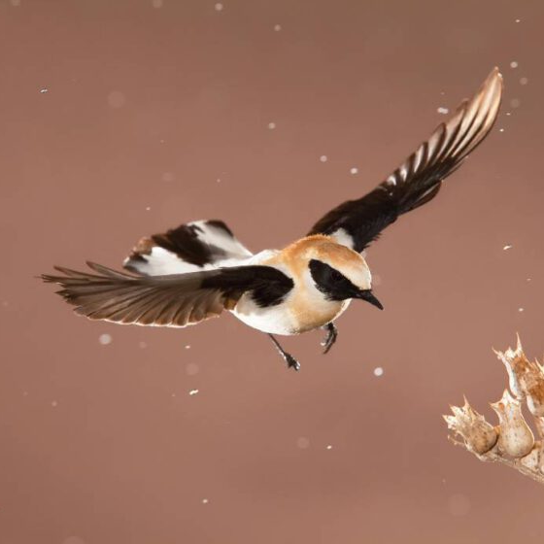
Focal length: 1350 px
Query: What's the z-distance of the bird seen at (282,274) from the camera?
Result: about 55.3 cm
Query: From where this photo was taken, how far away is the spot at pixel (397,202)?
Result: about 63.4 cm
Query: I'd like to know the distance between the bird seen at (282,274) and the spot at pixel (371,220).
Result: about 8.8 cm
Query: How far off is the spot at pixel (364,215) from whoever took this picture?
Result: about 62.6 cm
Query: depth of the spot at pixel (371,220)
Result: about 62.7 cm
